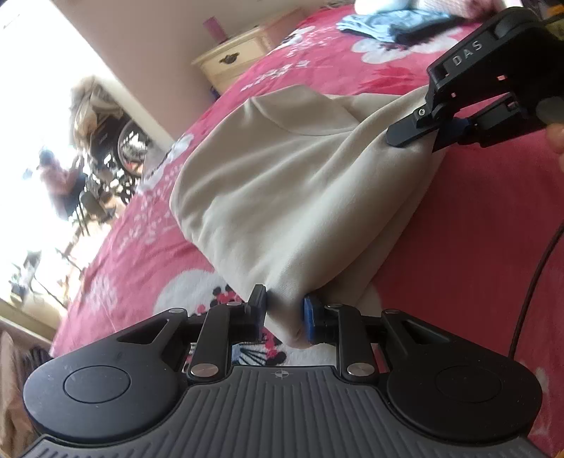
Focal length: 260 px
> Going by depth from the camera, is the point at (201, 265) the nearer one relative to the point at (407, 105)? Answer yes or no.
No.
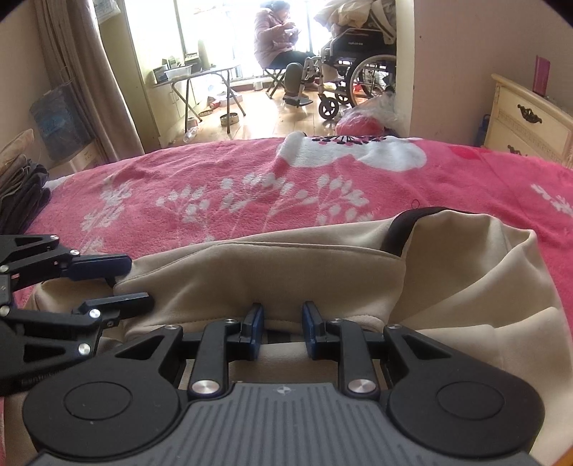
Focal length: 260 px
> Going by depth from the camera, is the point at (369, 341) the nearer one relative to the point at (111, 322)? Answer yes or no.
Yes.
